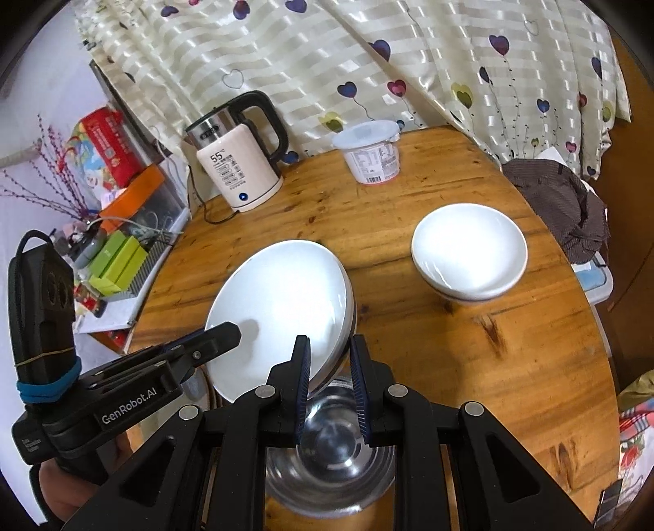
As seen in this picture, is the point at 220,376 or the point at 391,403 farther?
the point at 220,376

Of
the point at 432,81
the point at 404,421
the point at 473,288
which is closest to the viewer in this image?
the point at 404,421

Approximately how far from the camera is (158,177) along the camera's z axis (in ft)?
2.162

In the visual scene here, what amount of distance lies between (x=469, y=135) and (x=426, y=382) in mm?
541

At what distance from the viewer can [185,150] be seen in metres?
0.541

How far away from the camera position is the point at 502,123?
1.456 ft

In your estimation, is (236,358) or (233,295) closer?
(236,358)

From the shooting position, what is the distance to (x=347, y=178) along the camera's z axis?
1.520 feet

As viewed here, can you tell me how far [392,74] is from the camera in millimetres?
445

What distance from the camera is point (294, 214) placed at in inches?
17.58

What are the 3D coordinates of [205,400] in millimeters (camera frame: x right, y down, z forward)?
(-131, 135, 227)

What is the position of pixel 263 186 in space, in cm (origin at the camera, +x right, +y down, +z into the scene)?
(-13.8, -19.8, 51.2)

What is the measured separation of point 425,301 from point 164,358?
0.235 meters

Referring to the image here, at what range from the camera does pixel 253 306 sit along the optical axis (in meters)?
0.179

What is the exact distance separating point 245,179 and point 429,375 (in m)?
0.486

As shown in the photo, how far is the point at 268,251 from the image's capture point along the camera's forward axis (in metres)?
0.178

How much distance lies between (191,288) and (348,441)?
0.389 m

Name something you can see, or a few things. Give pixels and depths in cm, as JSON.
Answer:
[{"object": "white plate", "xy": [282, 315], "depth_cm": 17.4}, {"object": "steel bowl", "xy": [331, 458], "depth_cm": 18.0}]
